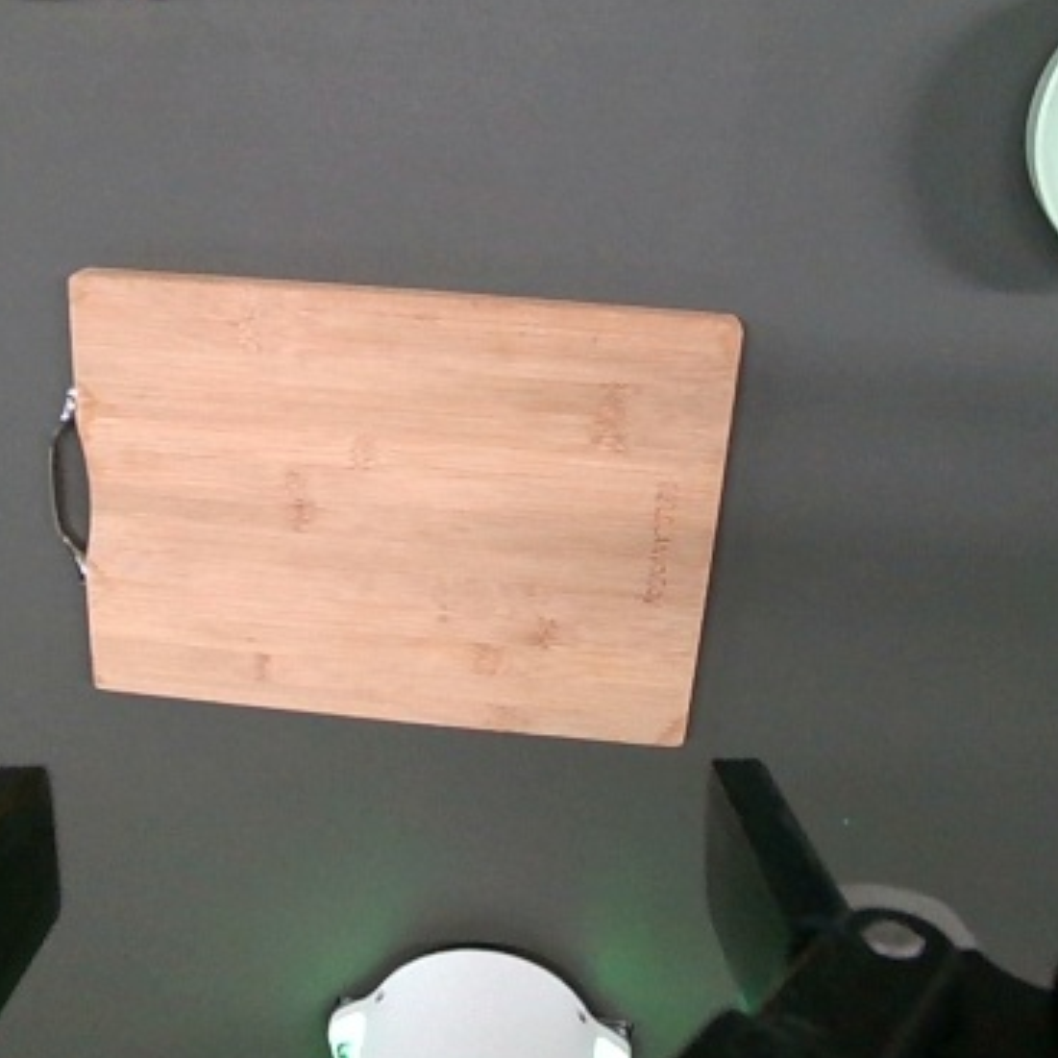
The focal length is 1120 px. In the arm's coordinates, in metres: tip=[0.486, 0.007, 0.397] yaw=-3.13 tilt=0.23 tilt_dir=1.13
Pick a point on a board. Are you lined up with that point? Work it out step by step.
Board: at (379, 503)
Spot straight below the gripper: (515, 306)
Error right in the picture ≈ -0.070 m
Error up in the picture ≈ -0.102 m
Picture right, in the arm's axes = (cos(yaw), sin(yaw)) = (cos(-3.13), sin(-3.13)) = (-1.000, -0.012)
Picture up, in the arm's axes = (-sin(yaw), cos(yaw)) = (0.012, -1.000)
Move = error right · picture right + error up · picture up = -0.070 · (-1.000, -0.012) + (-0.102) · (0.012, -1.000) = (0.069, 0.103) m
Goal = tip + move = (0.486, 0.007) + (0.069, 0.103) = (0.555, 0.110) m
Length of the move = √(0.069² + 0.103²) = 0.124 m
Lined up (within 0.02 m)? 0.124 ≥ 0.02, so no
